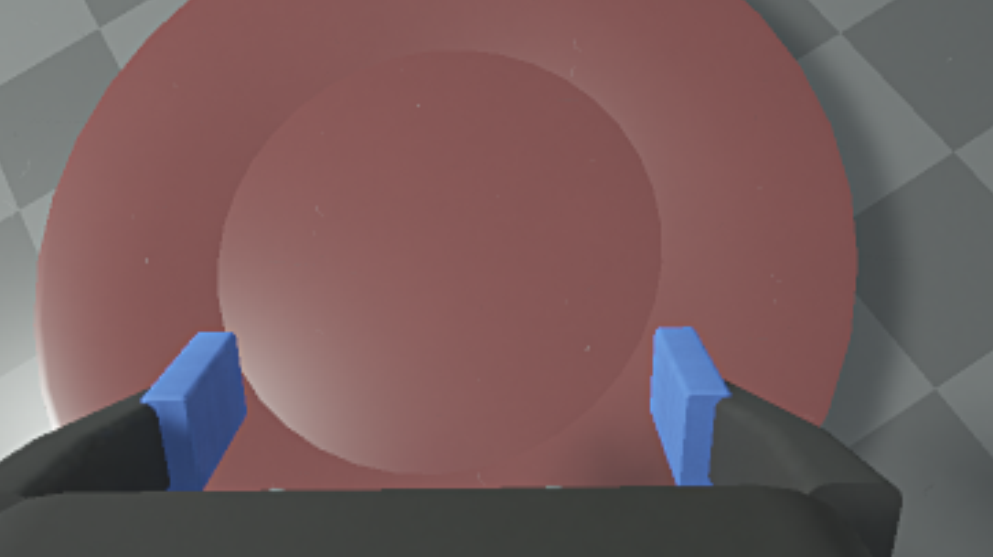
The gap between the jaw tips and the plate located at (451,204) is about 0.11 m.
